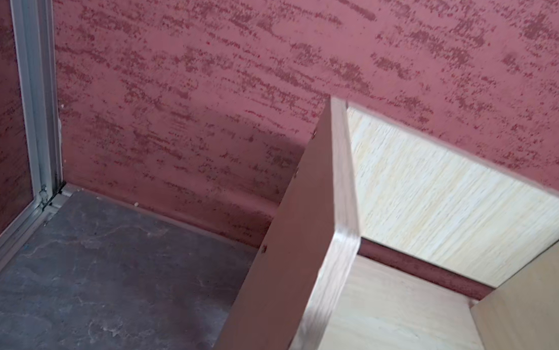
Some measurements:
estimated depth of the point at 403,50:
17 inches
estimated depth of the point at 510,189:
9 inches
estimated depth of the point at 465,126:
19 inches
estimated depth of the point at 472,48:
17 inches
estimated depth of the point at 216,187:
22 inches
